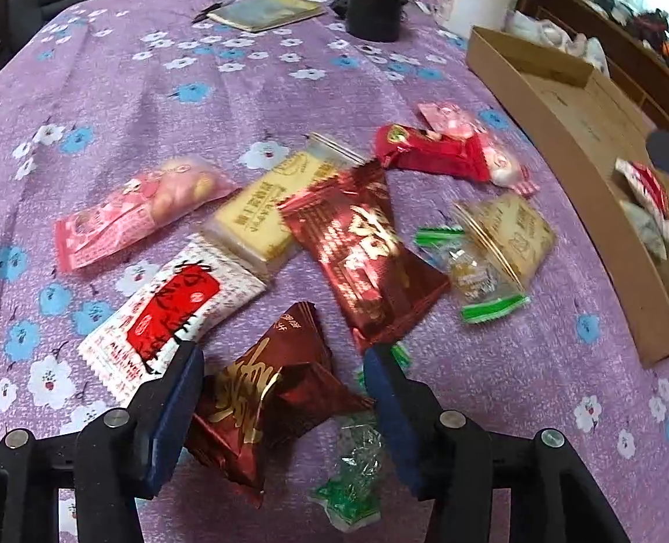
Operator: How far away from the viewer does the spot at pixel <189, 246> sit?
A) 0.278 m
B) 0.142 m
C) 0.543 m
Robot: B) 0.142 m
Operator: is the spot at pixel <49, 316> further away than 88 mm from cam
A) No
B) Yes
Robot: B) Yes
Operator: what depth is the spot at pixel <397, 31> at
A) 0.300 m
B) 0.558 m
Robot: A) 0.300 m
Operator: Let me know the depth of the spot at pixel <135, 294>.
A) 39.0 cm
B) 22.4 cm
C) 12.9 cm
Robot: C) 12.9 cm
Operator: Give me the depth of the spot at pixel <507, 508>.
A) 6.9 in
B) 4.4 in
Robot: B) 4.4 in
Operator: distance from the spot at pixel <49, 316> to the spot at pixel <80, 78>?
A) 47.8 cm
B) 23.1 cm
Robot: B) 23.1 cm
